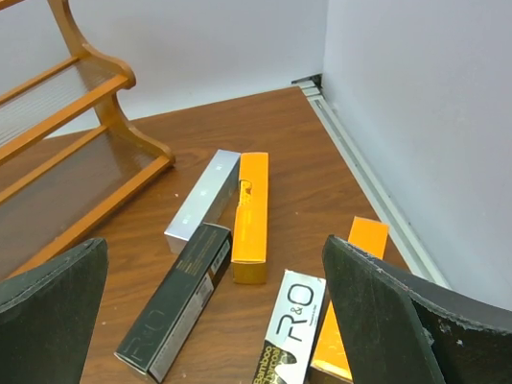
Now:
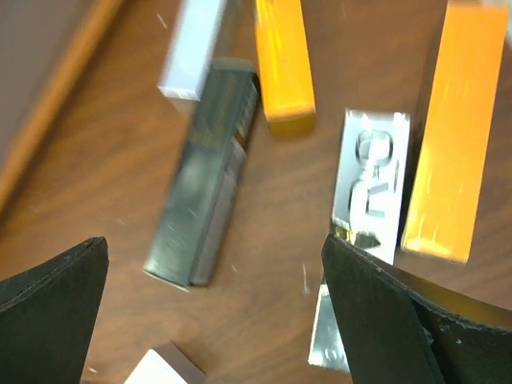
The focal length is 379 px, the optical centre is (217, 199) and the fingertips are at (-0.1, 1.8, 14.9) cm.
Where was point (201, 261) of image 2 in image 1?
[161, 356]
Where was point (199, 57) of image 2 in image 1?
[197, 220]
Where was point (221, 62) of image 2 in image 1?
[210, 224]
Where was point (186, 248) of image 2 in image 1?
[151, 343]
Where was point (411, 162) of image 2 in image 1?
[324, 308]
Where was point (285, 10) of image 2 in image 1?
[256, 200]
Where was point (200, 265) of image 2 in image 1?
[160, 359]
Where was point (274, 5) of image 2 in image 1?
[251, 196]
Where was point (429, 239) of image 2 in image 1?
[330, 363]
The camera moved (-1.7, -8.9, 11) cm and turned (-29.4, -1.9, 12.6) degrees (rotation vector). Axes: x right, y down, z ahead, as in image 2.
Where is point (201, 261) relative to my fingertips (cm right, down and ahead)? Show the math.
In image 1: (161, 356)
Lens distortion: small
Corrected for the turn = (161, 356) rotated by (29.4, 1.9, -12.6) degrees = (190, 161)
Shift in y = 161 − 261 = -100 px
Pixels from centre = 161 − 199 = -38 px
Depth = (focal length × move down − pixels from centre × move ahead) ÷ shift = (379 × (-8.9) − (-38) × 11) ÷ (-100) = (-3373.1 − (-418)) ÷ (-100) = -2955.1 ÷ (-100) = 29.6 cm
Right of the camera = (x − centre x) × depth ÷ focal length = (201 − 217) × 29.6 ÷ 379 = -1.2 cm
Down from the camera = (y − centre y) × depth ÷ focal length = (261 − 199) × 29.6 ÷ 379 = 4.8 cm
From the fingertips = (right, down, depth) − fingertips = (-1.2, 4.8, 29.6) − (-0.1, 1.8, 14.9) = (-1.1, 3.0, 14.7) cm
Between the fingers? no
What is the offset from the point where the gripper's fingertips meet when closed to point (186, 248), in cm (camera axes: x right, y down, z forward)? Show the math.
In image 1: (151, 343)
Lens distortion: small
Corrected for the turn = (151, 343) rotated by (29.4, 1.9, -12.6) degrees = (178, 152)
Shift in y = 152 − 248 = -96 px
Pixels from centre = 152 − 199 = -47 px
Depth = (focal length × move down − pixels from centre × move ahead) ÷ shift = (379 × (-8.9) − (-47) × 11) ÷ (-96) = (-3373.1 − (-517)) ÷ (-96) = -2856.1 ÷ (-96) = 29.8 cm
Right of the camera = (x − centre x) × depth ÷ focal length = (186 − 217) × 29.8 ÷ 379 = -2.4 cm
Down from the camera = (y − centre y) × depth ÷ focal length = (248 − 199) × 29.8 ÷ 379 = 3.9 cm
From the fingertips = (right, down, depth) − fingertips = (-2.4, 3.9, 29.8) − (-0.1, 1.8, 14.9) = (-2.3, 2.1, 14.9) cm
Between the fingers? no
